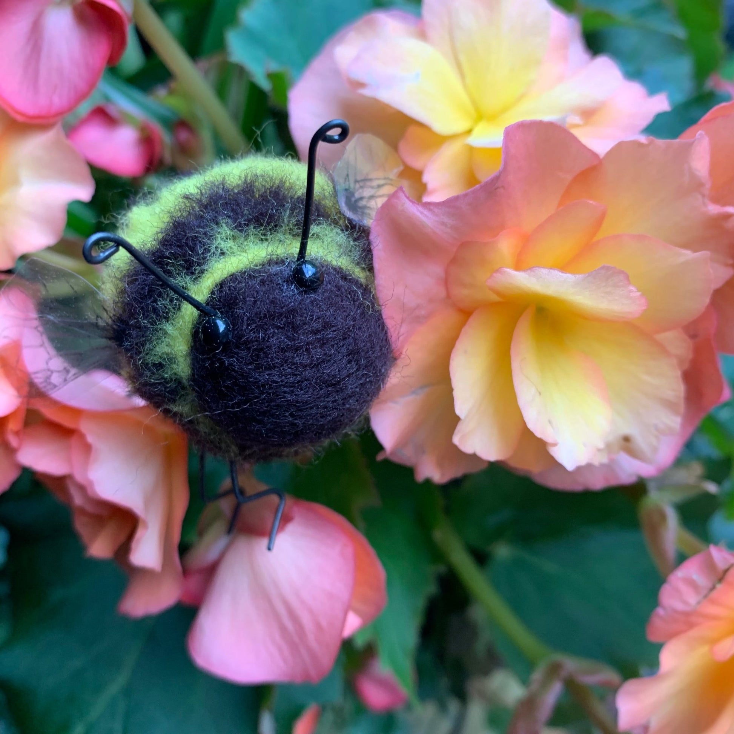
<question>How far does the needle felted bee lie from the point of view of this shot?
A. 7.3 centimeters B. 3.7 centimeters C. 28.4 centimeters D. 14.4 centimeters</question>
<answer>D</answer>
